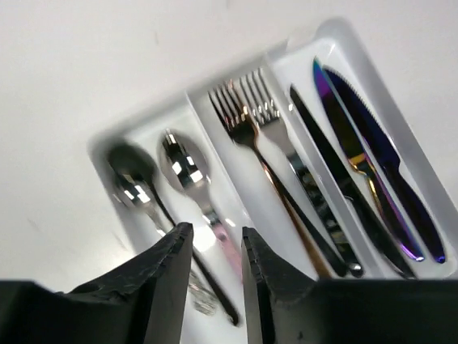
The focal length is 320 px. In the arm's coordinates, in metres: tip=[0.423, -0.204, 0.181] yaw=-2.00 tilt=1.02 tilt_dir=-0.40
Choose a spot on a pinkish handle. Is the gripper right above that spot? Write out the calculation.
Pinkish handle: pixel (226, 245)
Spot straight below the gripper: (229, 236)
Gap right in the picture ≈ -0.003 m
Gap up in the picture ≈ -0.008 m
Picture right, in the arm's axes = (cos(yaw), sin(yaw)) = (cos(-2.00), sin(-2.00)) = (-0.416, -0.909)
Picture up, in the arm's axes = (-sin(yaw), cos(yaw)) = (0.909, -0.416)
Move = gap right × picture right + gap up × picture up = -0.003 × (-0.416, -0.909) + (-0.008) × (0.909, -0.416) = (-0.006, 0.006) m
Goal = tip + move = (0.423, -0.204) + (-0.006, 0.006) = (0.417, -0.198) m
Distance to move = √((-0.006)² + 0.006²) = 0.008 m
Lined up (within 0.02 m)? 0.008 < 0.02, so yes
